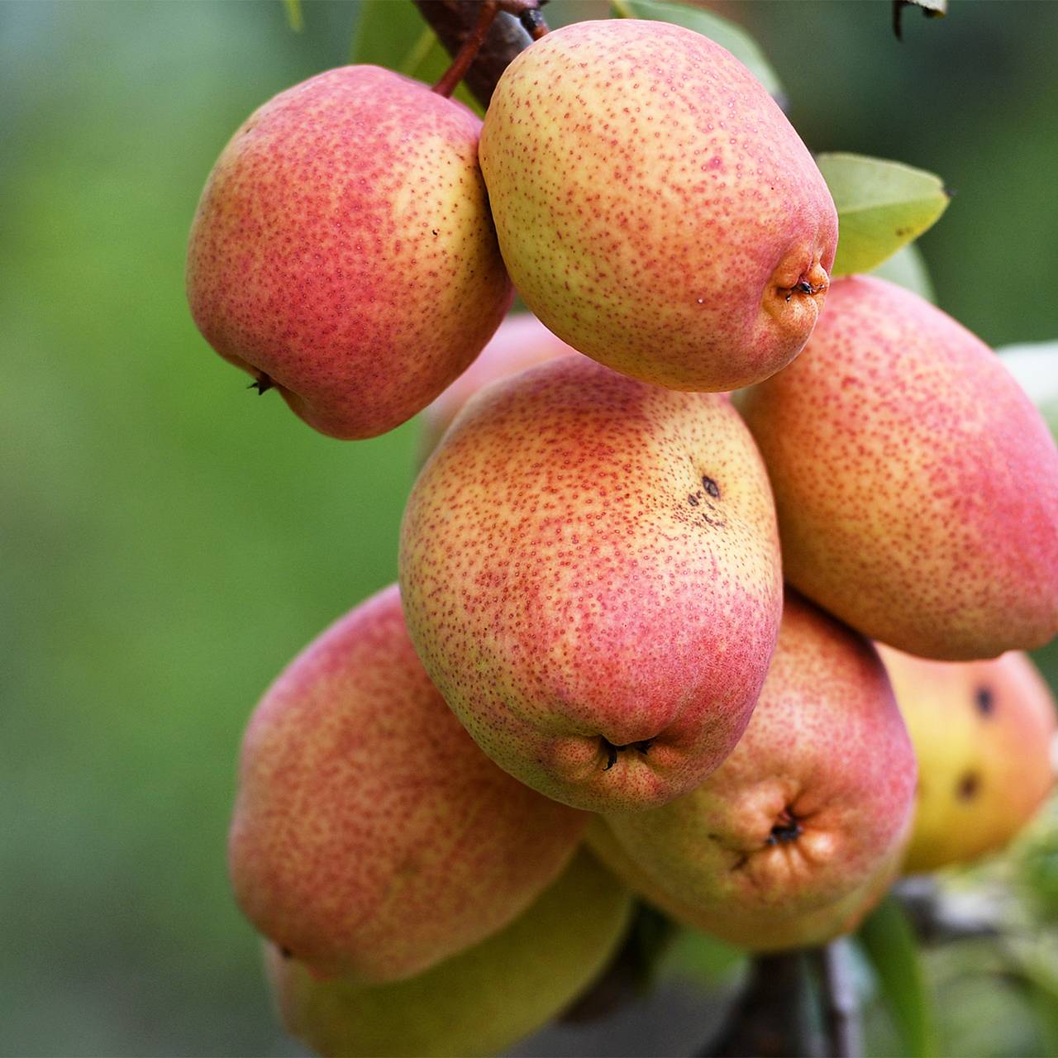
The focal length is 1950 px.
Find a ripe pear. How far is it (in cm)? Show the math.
Pixel: (593, 582)
Endpoints: (562, 357), (631, 807)
Span in pixels = √((631 - 562)² + (807 - 357)²) = 455 px
Actual span ≈ 7.3 cm
Distance = focal length · actual span / span in pixels = 1950 · 7.3 / 455 = 31.3 cm
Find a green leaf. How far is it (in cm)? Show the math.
Pixel: (879, 207)
Endpoints: (834, 263), (931, 173)
Span in pixels = √((931 - 834)² + (263 - 173)²) = 132 px
Actual span ≈ 2.4 cm
Distance = focal length · actual span / span in pixels = 1950 · 2.4 / 132 = 35.5 cm
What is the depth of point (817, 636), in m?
0.356
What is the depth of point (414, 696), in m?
0.375
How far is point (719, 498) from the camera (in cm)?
32.6
